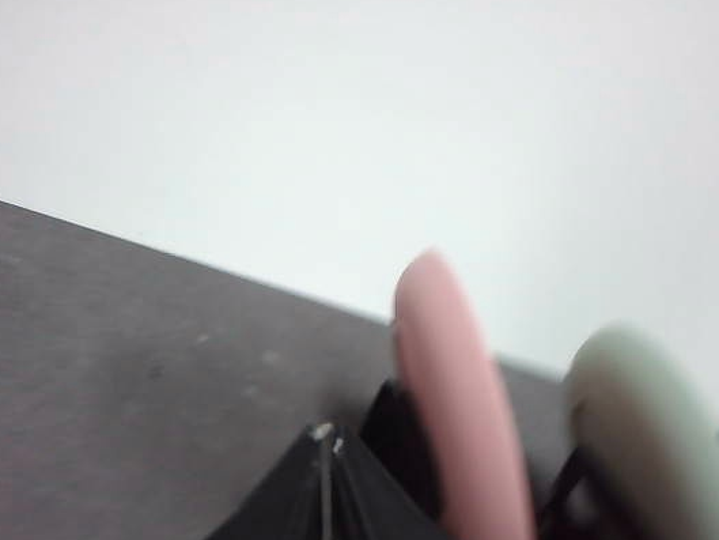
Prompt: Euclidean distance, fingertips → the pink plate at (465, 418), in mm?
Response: 170 millimeters

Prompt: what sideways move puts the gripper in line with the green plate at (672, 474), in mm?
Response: right 181 millimeters

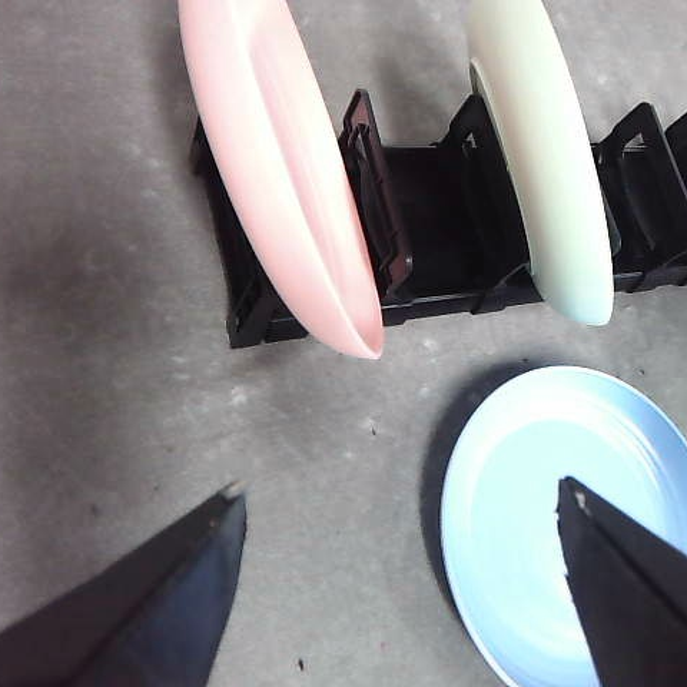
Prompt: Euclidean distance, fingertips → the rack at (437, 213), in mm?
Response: 323 millimeters

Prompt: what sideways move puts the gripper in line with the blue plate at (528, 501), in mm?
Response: right 75 millimeters

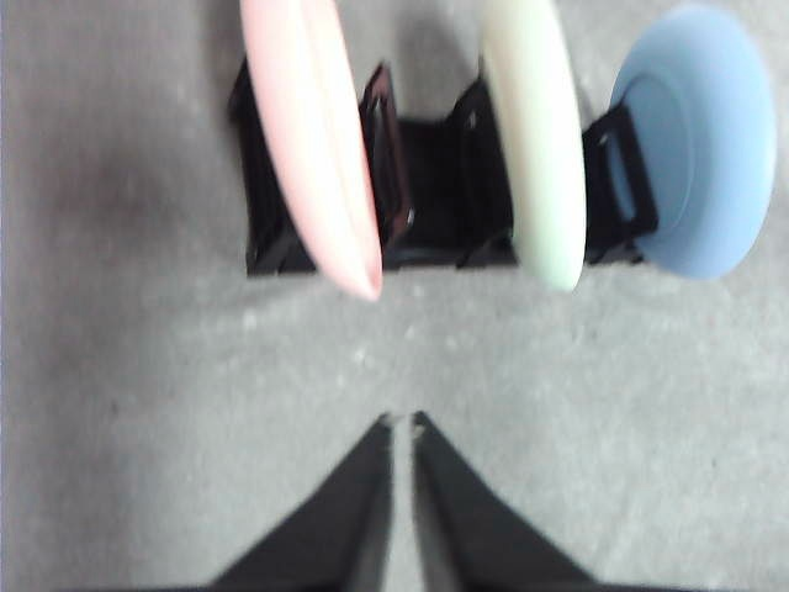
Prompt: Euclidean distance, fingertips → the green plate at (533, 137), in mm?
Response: 210 millimeters

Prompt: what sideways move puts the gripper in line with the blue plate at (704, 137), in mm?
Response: right 199 millimeters

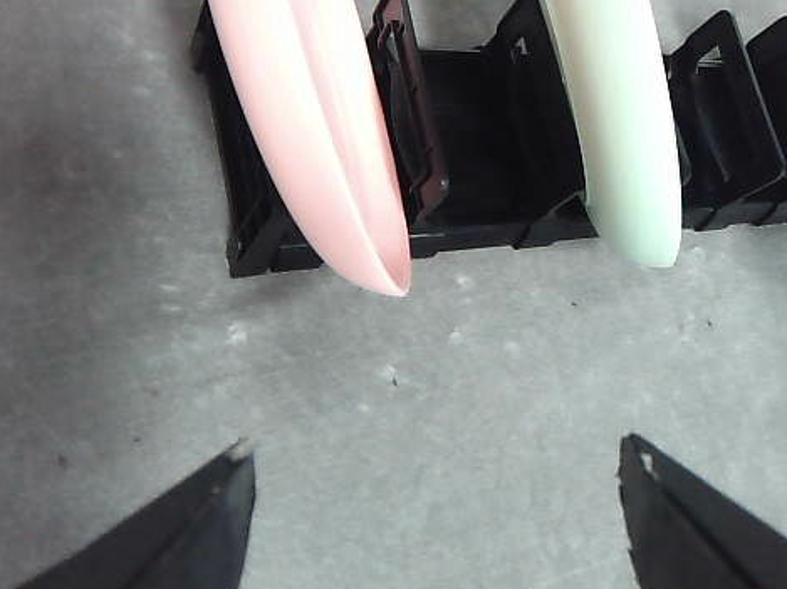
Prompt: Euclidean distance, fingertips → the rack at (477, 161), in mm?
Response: 310 millimeters

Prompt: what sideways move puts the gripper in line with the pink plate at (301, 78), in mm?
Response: left 40 millimeters

